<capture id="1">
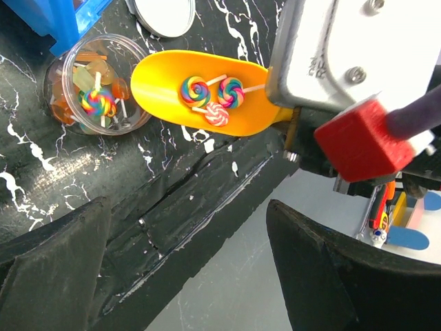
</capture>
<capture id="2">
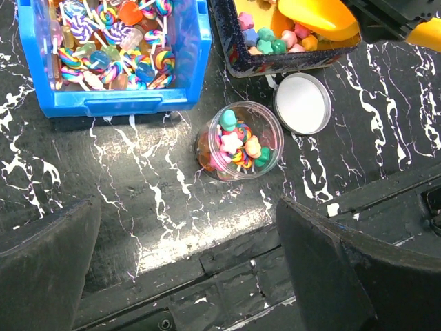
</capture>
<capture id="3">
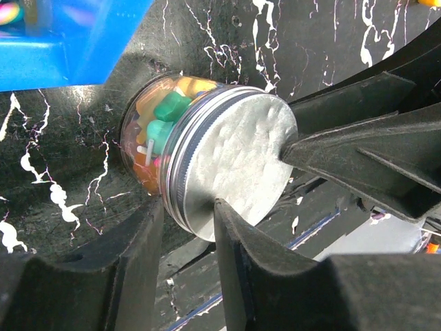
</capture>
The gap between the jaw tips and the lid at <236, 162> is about 3.2 cm.
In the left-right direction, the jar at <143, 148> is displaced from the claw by 2.3 cm left.
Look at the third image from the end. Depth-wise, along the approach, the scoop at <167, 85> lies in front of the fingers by 13.3 cm.
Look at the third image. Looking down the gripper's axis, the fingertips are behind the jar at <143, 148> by 2.4 cm.
